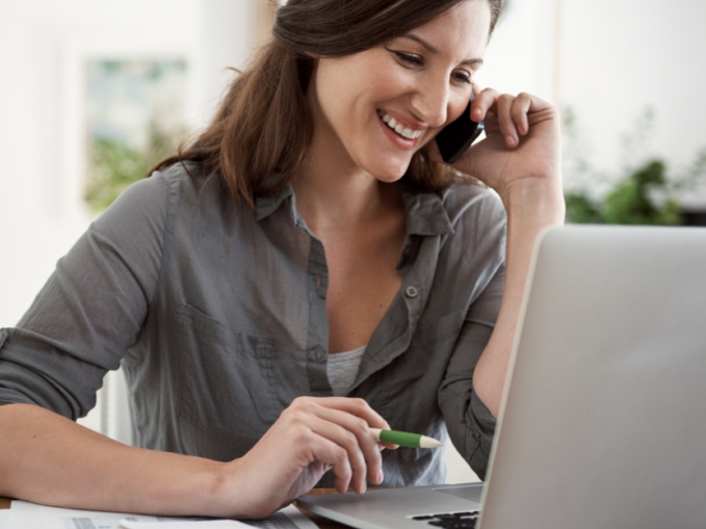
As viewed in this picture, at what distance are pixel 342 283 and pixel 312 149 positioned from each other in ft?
0.64

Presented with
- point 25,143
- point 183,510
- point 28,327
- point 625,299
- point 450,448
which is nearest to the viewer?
point 625,299

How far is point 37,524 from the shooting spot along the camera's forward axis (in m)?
0.81

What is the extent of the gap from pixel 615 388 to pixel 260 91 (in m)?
0.79

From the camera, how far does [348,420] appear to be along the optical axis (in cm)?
84

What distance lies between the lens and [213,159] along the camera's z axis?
1314 millimetres

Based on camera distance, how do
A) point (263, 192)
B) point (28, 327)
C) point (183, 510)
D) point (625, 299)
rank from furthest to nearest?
point (263, 192) > point (28, 327) > point (183, 510) > point (625, 299)

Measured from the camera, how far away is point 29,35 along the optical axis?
5539mm

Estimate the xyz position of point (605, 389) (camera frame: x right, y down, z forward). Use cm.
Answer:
(18, 9, 69)

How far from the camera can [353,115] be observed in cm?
124

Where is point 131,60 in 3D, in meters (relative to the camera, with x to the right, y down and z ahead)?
(-1.38, -1.27, 5.86)

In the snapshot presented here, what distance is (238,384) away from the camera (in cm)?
123

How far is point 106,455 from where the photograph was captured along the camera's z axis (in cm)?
88

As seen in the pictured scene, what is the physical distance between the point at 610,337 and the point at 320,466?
1.01 feet

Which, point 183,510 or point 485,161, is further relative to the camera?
point 485,161

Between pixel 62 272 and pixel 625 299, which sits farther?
pixel 62 272

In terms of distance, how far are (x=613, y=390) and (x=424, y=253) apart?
2.11ft

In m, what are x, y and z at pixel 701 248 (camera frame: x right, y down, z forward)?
(0.25, -0.01, 0.70)

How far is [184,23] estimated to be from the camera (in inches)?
235

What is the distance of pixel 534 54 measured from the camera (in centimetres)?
436

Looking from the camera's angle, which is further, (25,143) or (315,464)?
(25,143)

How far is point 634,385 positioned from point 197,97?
13.1 feet

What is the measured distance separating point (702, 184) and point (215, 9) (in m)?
2.66
